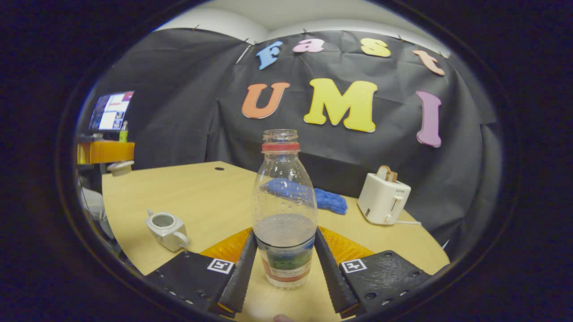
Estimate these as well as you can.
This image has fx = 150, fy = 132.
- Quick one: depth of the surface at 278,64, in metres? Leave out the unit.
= 0.834
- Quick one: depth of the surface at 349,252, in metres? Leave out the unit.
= 0.079
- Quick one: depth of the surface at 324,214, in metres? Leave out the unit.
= 0.447
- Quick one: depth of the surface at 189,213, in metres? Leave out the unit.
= 0.282
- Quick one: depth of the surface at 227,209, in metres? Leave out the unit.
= 0.360
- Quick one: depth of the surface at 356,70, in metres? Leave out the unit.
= 0.586
